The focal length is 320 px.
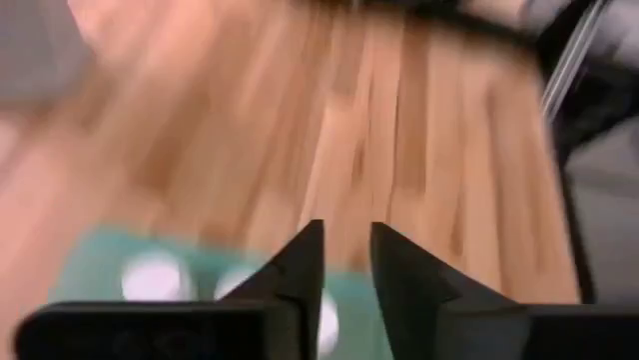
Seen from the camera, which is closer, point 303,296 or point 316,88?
point 303,296

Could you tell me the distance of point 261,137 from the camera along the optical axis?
36.0 centimetres

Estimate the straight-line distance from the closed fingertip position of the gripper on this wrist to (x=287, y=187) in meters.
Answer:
0.235

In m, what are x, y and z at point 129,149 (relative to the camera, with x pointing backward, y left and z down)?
(-0.324, 0.194, -0.034)

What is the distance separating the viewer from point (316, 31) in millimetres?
455

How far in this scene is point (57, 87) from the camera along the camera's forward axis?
326mm

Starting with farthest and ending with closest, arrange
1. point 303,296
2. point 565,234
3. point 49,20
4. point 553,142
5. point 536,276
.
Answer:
1. point 553,142
2. point 565,234
3. point 536,276
4. point 49,20
5. point 303,296

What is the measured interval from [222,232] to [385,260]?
249 millimetres

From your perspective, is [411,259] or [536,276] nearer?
[411,259]

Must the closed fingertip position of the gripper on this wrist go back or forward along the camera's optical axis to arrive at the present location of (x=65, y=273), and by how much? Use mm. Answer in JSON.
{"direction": "forward", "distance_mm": 103}

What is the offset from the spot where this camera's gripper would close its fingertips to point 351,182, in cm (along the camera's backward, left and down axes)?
(-24.8, -2.3, -1.9)

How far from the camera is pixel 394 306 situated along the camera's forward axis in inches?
3.15

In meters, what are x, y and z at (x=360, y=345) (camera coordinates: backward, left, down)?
(-0.286, -0.035, 0.144)

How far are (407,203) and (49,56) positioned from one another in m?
0.386

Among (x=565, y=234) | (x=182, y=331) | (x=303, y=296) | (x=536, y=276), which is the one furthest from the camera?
(x=565, y=234)

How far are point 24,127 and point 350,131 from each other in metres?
0.334

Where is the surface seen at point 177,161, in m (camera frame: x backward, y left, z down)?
(-0.329, 0.147, -0.022)

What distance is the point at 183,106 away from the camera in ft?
1.176

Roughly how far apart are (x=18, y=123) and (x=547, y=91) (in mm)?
680

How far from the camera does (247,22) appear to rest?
1.432 ft

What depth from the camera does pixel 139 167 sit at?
0.318 metres

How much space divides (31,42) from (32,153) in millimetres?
100

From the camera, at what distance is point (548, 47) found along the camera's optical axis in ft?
1.639

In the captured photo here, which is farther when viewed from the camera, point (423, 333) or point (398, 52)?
point (398, 52)

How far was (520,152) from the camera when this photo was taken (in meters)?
0.428

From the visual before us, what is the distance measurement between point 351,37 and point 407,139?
18.0cm

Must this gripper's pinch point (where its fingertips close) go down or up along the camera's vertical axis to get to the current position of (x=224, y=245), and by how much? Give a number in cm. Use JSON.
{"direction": "down", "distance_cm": 3.9}
